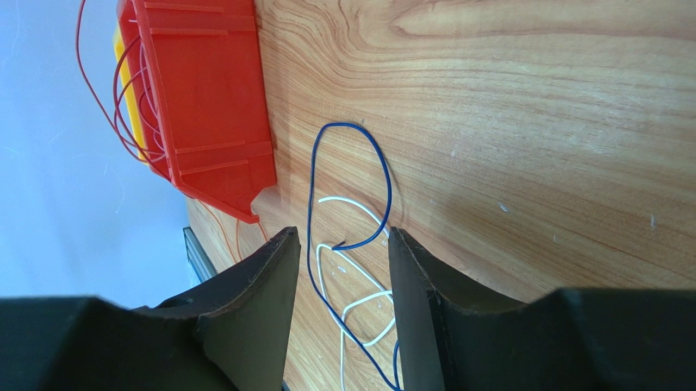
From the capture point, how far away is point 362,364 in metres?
0.232

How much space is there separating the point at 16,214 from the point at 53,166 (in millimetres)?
99

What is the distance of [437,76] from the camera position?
0.137 metres

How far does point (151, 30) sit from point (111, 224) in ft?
1.940

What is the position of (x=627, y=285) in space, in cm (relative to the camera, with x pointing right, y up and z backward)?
(8.0, -2.6, -9.8)

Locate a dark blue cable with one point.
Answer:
(311, 184)

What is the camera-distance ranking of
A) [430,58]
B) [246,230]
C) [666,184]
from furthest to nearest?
[246,230]
[430,58]
[666,184]

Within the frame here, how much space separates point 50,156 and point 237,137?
52.7 centimetres

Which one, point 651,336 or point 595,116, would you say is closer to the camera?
point 651,336

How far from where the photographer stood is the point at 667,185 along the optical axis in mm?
86

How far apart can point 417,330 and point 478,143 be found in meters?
0.075

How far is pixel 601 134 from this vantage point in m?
0.096

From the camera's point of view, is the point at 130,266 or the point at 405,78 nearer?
the point at 405,78

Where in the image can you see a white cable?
(352, 201)

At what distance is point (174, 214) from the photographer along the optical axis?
2.425 feet

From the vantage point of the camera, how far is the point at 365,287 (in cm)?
21.1

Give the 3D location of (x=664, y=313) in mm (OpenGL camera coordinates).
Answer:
(30, -11, -32)

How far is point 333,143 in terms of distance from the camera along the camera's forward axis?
20.9 cm

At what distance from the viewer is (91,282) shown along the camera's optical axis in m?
0.692
